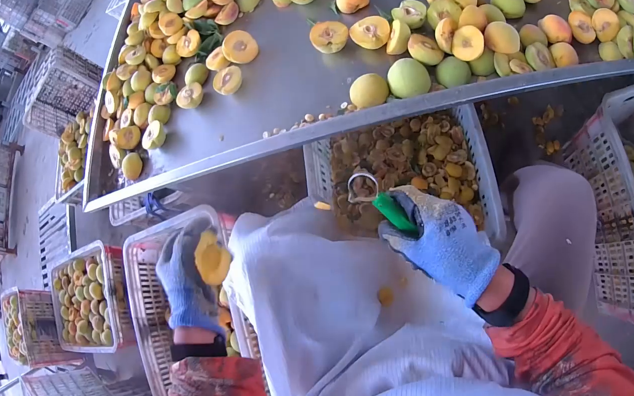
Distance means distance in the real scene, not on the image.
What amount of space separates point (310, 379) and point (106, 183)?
27.51 inches

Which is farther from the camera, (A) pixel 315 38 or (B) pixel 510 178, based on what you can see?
(B) pixel 510 178

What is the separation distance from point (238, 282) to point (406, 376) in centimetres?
29.5

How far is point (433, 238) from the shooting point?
0.270m

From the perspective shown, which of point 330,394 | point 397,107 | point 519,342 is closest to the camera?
point 519,342

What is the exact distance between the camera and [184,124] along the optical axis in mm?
615

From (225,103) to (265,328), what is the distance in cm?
42.9

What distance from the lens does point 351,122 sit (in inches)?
16.26

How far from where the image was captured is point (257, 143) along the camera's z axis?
466 millimetres

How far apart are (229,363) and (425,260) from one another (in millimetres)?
251

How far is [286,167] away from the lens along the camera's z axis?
3.135ft

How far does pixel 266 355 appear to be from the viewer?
0.388 meters

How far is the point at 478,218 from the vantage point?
0.587 m

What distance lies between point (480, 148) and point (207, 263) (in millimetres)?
511

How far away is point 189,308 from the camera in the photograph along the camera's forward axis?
0.309 metres

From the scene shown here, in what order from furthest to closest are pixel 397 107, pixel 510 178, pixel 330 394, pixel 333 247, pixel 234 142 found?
pixel 510 178 > pixel 234 142 > pixel 333 247 > pixel 397 107 > pixel 330 394

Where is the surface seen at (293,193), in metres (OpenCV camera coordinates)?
(-0.071, -0.014, 0.927)

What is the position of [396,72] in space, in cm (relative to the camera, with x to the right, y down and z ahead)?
(12.2, -18.9, 42.9)

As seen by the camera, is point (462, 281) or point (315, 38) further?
point (315, 38)

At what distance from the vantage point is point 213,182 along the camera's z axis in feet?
3.381

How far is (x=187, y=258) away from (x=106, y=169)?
1.859 feet

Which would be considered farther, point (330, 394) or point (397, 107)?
point (397, 107)

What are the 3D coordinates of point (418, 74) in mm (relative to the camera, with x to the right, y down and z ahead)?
(155, -184, 420)
